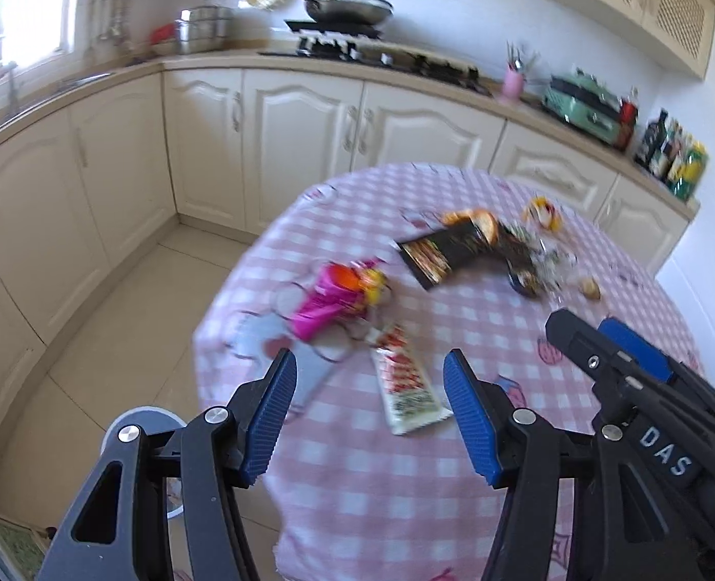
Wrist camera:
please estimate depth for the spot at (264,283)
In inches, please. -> 9.0 in
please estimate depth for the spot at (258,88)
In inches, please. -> 32.2 in
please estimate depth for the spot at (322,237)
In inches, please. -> 10.9 in
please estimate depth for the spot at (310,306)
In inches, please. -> 8.2 in
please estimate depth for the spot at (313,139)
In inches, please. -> 35.6 in
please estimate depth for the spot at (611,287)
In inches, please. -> 11.7 in
